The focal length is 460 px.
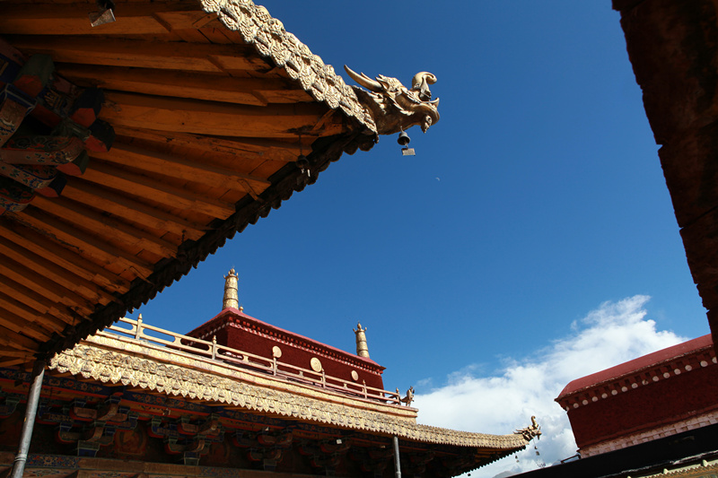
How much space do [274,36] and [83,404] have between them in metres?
6.37

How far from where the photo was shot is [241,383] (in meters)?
8.04

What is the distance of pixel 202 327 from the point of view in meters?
14.3

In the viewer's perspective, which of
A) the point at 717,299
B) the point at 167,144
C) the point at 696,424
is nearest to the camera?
the point at 717,299

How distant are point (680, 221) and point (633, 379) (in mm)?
16534

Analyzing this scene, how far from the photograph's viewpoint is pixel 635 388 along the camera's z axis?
49.2 ft

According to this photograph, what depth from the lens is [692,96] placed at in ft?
4.31

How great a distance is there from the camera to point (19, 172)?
9.30 ft

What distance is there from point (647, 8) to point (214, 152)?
102 inches

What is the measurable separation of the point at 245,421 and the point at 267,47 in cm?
758

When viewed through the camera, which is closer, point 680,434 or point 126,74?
point 126,74

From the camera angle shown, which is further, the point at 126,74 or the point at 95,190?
the point at 95,190

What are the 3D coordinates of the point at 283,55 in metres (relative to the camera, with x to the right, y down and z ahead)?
(-0.43, -1.05, 2.60)

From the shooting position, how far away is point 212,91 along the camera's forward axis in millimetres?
2691

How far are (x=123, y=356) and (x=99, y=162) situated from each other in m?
4.19

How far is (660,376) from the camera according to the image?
48.1 feet

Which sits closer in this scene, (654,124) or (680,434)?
(654,124)

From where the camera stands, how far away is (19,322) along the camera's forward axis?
15.1ft

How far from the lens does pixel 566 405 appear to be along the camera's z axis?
16422 mm

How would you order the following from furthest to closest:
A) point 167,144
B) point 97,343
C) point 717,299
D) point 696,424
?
point 696,424 > point 97,343 > point 167,144 > point 717,299

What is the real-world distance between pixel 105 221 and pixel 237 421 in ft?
19.1

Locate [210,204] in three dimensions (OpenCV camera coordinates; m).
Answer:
(-1.12, -0.26, 3.45)

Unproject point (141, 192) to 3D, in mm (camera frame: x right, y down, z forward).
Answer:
(-1632, -350, 3430)
